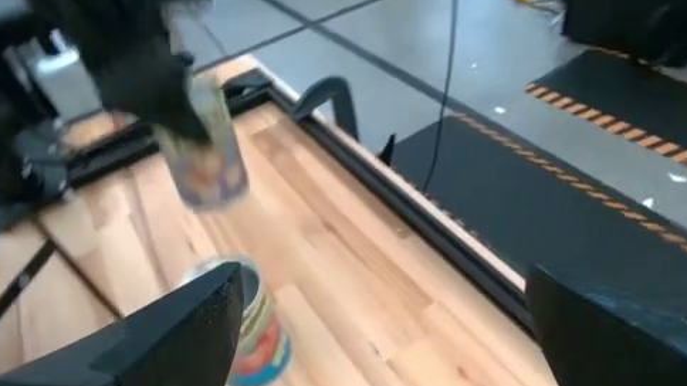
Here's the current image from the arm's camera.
Which is closest to the camera between the point at [473, 115] and the point at [206, 47]?
point at [473, 115]
Figure out whether the point at [362, 134] or the point at [90, 206] is nearer the camera.
point at [90, 206]
For the log: distance between the point at [473, 115] and the point at [206, 47] (m)? No need to be exact. Leave out the unit.
1.9
Estimate how far from the lens the point at [13, 341] is. (in m) No need to be exact. Leave out the unit.
0.5
Depth estimate for the point at [481, 234], please. (in m) No need to be exact. Leave out the unit.
1.5
Judging from the image, how far is the point at [13, 341] from the point at [90, 206] (m)? No need to be exact. Leave out the unit.
0.2
